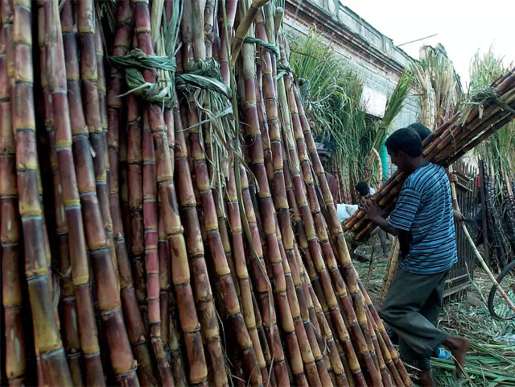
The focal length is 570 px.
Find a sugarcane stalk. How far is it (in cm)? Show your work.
Pixel: (73, 203)
Endpoints: (49, 4), (91, 383)
Size in the image = sqrt((91 - 49)**2 + (383 - 4)**2) = 381 px
True size ~ 141.2 cm
Distance from the camera = focal length * true size / size in the image = 570 * 141.2 / 381 = 211.2 cm
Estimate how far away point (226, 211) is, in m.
2.464
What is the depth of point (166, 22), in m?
2.400
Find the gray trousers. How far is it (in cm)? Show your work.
Pixel: (415, 314)
Endpoints: (412, 273), (418, 368)
Size in the image = sqrt((418 - 412)**2 + (368 - 273)**2) = 95 px
True size ~ 62.8 cm
Distance from the camera = focal length * true size / size in the image = 570 * 62.8 / 95 = 376.8 cm
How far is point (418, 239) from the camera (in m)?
3.769
